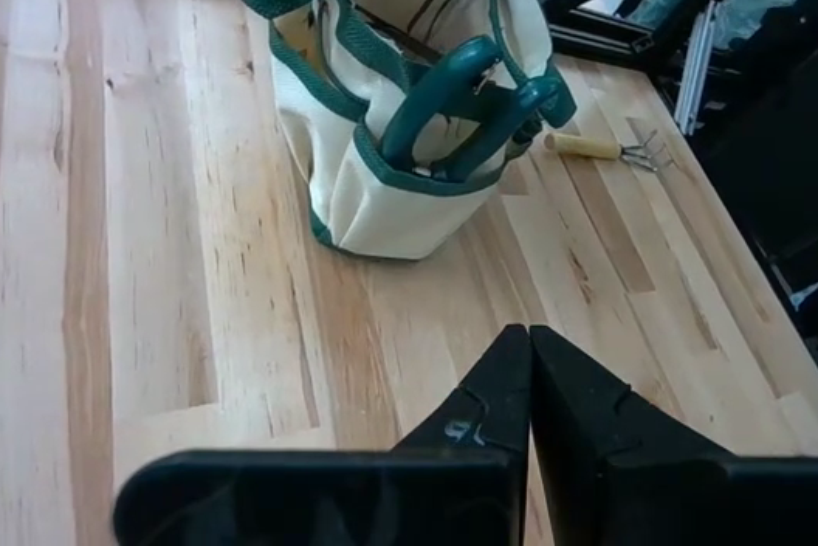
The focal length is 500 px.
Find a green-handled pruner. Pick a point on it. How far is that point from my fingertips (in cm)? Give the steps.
Where the fingertips would meet: pixel (531, 359), depth ≈ 11.0 cm
Green-handled pruner: pixel (456, 78), depth ≈ 20.7 cm
Forward = object depth − fingertip depth = 20.7 − 11.0 = 9.7 cm
Right of the fingertips ≈ -2.2 cm
Down from the fingertips ≈ -9.9 cm
Total distance = √(forward² + right² + down²) = √(9.7² + (-2.2)² + (-9.9)²) = 14.0 cm
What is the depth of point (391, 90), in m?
0.227
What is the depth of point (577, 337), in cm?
38.4
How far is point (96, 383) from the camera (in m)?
0.231
